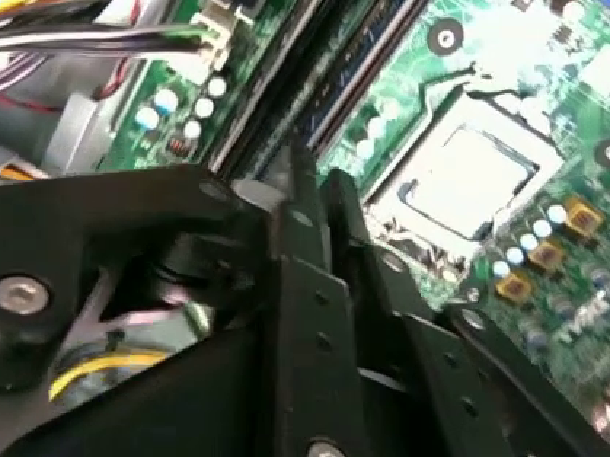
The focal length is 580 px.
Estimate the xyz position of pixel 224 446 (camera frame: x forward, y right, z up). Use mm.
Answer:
(69, -10, -26)

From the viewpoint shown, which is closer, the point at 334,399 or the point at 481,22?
the point at 334,399

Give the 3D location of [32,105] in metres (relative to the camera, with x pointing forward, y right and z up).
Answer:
(0.218, -0.106, 0.048)

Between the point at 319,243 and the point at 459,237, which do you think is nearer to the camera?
the point at 319,243

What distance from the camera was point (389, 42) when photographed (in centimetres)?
19.0

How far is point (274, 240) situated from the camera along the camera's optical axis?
0.12 metres

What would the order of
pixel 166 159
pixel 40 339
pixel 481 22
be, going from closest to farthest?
1. pixel 40 339
2. pixel 481 22
3. pixel 166 159

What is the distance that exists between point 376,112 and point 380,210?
0.04 m

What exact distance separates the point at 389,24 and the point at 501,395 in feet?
0.40

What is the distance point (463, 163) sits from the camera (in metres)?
0.21

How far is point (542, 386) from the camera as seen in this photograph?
0.11m

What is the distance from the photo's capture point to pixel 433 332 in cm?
10.4

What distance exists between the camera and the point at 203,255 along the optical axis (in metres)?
0.11

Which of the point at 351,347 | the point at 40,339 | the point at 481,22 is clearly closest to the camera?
the point at 40,339

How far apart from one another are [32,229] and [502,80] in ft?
0.55

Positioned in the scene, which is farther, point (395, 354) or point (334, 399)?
point (395, 354)

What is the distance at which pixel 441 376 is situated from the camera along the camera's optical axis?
0.09 meters

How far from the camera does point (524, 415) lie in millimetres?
107

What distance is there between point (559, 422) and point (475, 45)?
130 mm

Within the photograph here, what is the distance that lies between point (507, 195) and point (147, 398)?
0.17m

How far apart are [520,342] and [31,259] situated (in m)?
0.23

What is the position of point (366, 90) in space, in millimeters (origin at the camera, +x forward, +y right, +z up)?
(198, 21, 47)

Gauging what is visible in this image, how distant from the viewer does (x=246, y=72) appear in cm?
19.4
